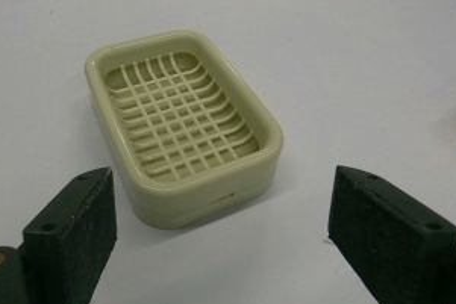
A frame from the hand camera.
[INFO] the dish real width (centimetres): 9
